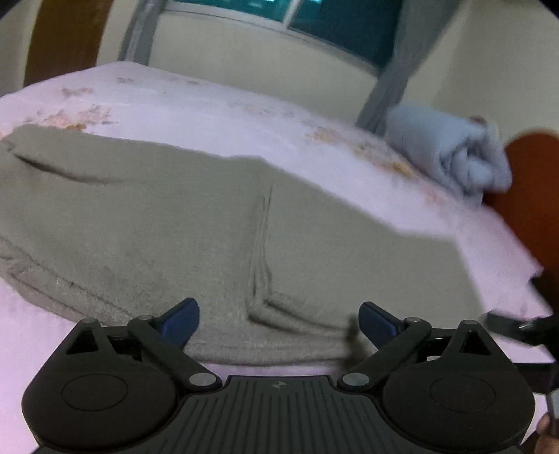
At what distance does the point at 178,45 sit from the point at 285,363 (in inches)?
73.26

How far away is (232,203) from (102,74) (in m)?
0.892

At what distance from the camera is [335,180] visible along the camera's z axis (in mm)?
419

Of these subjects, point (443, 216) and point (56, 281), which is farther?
point (443, 216)

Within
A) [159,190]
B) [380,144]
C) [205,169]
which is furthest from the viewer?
[380,144]

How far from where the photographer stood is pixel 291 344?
0.141m

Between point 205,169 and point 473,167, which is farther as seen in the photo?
point 473,167

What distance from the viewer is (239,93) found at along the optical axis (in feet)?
2.761

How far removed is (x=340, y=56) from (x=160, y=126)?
1635 mm

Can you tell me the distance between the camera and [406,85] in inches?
58.02

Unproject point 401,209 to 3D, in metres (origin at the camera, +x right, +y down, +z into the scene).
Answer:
(0.222, -0.063, 0.443)

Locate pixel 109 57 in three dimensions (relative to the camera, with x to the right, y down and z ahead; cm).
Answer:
(-115.2, -126.1, 113.4)

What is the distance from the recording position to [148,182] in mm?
212

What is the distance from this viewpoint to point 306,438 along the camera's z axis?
1.70 inches

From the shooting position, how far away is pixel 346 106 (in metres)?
1.632

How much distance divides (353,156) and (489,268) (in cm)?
43.3

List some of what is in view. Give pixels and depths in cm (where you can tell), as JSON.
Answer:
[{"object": "pale pink sheet", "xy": [217, 115], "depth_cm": 50.4}, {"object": "rolled pale blue cloth", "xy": [454, 153], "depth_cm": 81.2}, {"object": "brown headboard", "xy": [534, 195]}, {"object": "teal window", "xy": [328, 21]}]

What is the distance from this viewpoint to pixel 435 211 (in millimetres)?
559
